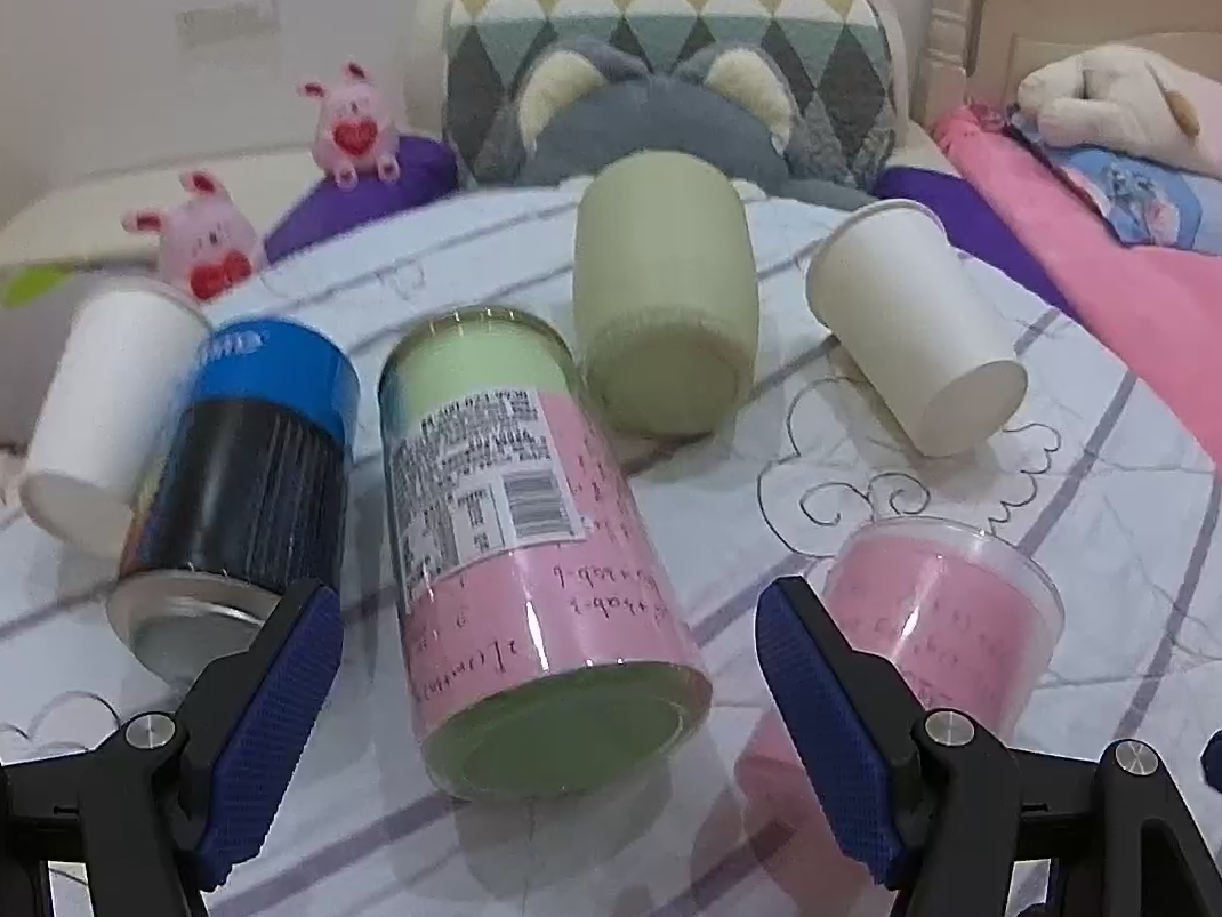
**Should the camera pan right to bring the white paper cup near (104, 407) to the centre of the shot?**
No

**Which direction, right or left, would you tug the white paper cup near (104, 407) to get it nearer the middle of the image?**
Right

